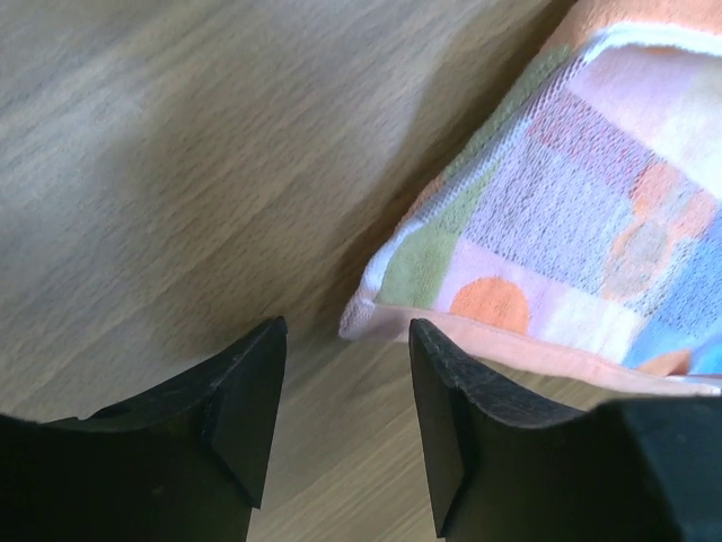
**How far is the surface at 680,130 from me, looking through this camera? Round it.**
18 cm

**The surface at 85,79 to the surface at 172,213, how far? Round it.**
4 cm

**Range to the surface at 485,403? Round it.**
8 cm

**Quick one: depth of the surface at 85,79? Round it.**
11 cm

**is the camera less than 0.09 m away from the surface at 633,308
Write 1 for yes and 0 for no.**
0

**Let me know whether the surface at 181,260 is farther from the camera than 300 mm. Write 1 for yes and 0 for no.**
0

